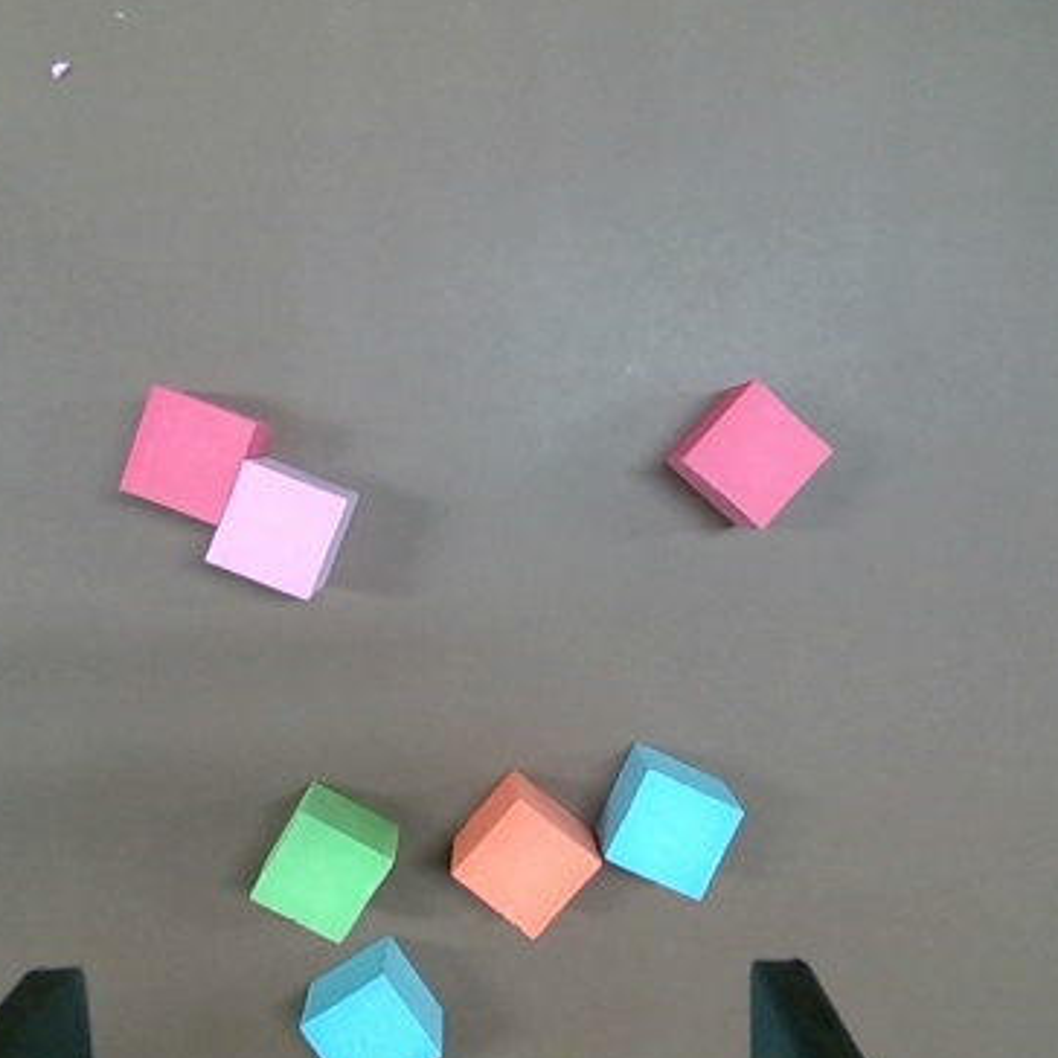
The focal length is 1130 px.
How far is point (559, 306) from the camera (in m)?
0.656
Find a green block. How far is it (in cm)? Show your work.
Location: (324, 864)
Edges: (295, 922), (363, 804)
Span in pixels = sqrt((363 - 295)^2 + (922 - 804)^2) = 136 px
True span: about 7.7 cm
Depth = focal length * true span / span in pixels = 1130 * 7.7 / 136 = 64.0 cm
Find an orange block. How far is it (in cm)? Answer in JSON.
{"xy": [521, 853], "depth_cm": 63.1}
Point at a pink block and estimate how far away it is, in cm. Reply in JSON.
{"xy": [280, 524], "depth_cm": 59.9}
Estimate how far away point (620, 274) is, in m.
0.654
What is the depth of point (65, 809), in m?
0.682
